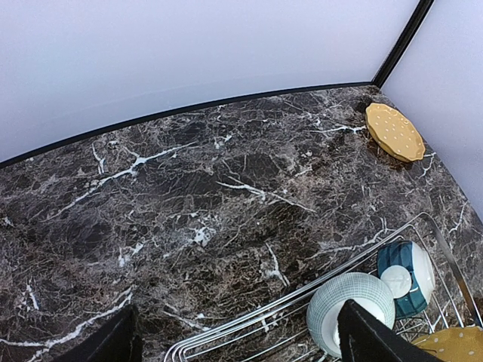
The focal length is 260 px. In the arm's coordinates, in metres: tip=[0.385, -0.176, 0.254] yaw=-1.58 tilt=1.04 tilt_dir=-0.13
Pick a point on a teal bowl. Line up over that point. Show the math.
Teal bowl: at (411, 303)
Spot straight below the gripper: (201, 332)
Gap right in the image ≈ 0.241 m
Gap up in the image ≈ 0.006 m
Image right, in the arm's axes = (cos(yaw), sin(yaw)) = (cos(-1.58), sin(-1.58)) = (-0.009, -1.000)
Image up, in the arm's axes = (-sin(yaw), cos(yaw)) = (1.000, -0.009)
Move = gap right · image right + gap up · image up = 0.241 · (-0.009, -1.000) + 0.006 · (1.000, -0.009) = (0.004, -0.241) m
Goal = tip + move = (0.385, -0.176) + (0.004, -0.241) = (0.389, -0.417) m
Distance to move = √(0.004² + (-0.241)²) = 0.241 m
Lined up already (within 0.02 m)? 0.241 ≥ 0.02, so no
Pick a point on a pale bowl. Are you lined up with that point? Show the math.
Pale bowl: at (330, 299)
Spot straight below the gripper: (201, 332)
Gap right in the image ≈ 0.133 m
Gap up in the image ≈ 0.028 m
Image right, in the arm's axes = (cos(yaw), sin(yaw)) = (cos(-1.58), sin(-1.58)) = (-0.009, -1.000)
Image up, in the arm's axes = (-sin(yaw), cos(yaw)) = (1.000, -0.009)
Move = gap right · image right + gap up · image up = 0.133 · (-0.009, -1.000) + 0.028 · (1.000, -0.009) = (0.027, -0.133) m
Goal = tip + move = (0.385, -0.176) + (0.027, -0.133) = (0.412, -0.309) m
Distance to move = √(0.027² + (-0.133)²) = 0.136 m
Lined up (within 0.02 m)? 0.136 ≥ 0.02, so no
